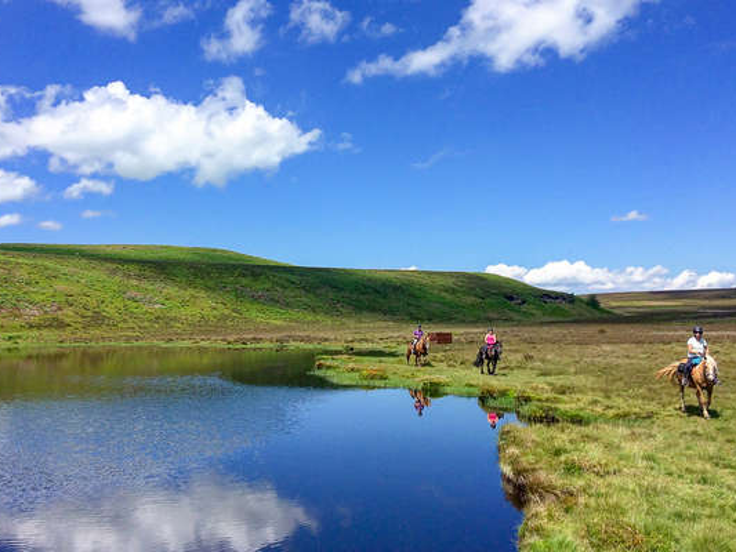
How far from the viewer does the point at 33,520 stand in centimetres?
1381

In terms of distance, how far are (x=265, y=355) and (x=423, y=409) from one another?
108ft

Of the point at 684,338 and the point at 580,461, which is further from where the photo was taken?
the point at 684,338

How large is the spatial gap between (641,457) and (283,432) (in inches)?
538

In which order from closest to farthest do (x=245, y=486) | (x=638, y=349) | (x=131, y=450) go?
(x=245, y=486)
(x=131, y=450)
(x=638, y=349)

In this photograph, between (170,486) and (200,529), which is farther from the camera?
(170,486)

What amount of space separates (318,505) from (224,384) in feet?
79.8

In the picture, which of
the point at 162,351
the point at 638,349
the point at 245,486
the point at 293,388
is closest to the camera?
the point at 245,486

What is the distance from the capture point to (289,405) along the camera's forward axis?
3041 centimetres

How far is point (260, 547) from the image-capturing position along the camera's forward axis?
41.1 ft

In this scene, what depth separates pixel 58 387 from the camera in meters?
36.0

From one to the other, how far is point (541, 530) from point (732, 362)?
36084 mm

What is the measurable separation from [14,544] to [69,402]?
20.1 metres

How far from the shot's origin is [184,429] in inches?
950

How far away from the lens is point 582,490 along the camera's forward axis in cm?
1489

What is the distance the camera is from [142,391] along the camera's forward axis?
114 feet

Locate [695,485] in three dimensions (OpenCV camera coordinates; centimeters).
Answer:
(867, 556, 1494)

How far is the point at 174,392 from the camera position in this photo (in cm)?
3430

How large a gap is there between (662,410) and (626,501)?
43.1 feet

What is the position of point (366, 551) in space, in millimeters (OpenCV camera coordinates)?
(-35, 6184, 12529)

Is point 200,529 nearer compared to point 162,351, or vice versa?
point 200,529

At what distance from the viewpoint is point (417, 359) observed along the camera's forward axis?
156ft

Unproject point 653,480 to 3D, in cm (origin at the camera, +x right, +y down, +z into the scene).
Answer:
(767, 552, 1511)
